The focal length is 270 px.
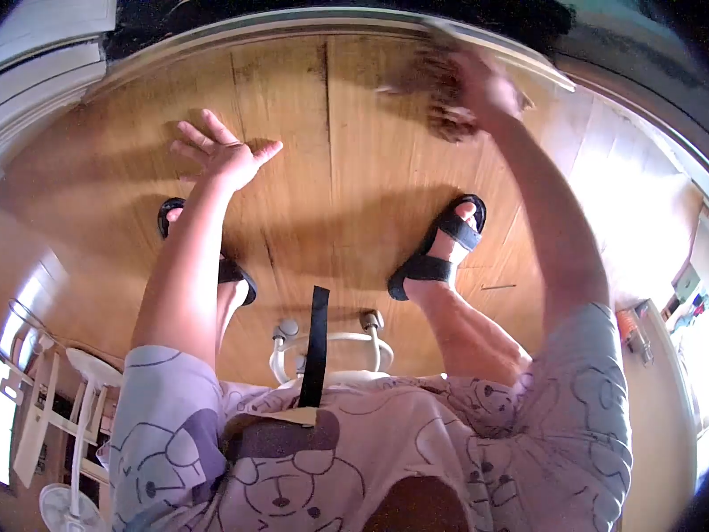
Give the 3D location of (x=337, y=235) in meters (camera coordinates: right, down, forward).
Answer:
(-0.032, -0.058, 0.507)

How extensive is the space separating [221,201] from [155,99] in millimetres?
226

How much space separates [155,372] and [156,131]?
360mm

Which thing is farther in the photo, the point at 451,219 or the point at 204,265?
the point at 451,219

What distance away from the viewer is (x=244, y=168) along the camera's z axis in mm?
327

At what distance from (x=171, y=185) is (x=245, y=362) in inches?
29.79

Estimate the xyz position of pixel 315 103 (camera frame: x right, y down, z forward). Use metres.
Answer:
(-0.050, -0.224, 0.326)

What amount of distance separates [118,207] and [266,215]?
0.294 m

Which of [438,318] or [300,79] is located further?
[438,318]

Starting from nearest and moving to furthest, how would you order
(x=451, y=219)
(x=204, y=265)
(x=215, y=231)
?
(x=204, y=265), (x=215, y=231), (x=451, y=219)

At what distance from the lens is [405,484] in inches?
5.12

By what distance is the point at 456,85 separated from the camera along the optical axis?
0.292 m

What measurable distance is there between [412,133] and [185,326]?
39.0cm

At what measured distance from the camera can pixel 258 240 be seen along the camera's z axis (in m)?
0.488

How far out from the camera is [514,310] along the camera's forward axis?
0.776 m

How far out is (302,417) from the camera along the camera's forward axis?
0.236 metres

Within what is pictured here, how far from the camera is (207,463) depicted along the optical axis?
0.441 feet

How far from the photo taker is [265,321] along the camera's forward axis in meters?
0.692

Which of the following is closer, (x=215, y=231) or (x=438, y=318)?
(x=215, y=231)

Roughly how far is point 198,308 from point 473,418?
31.4 cm

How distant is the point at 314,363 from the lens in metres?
0.397

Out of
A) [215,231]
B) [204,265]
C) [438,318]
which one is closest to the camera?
[204,265]

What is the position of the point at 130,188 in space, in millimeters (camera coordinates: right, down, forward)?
(-385, -141, 342)
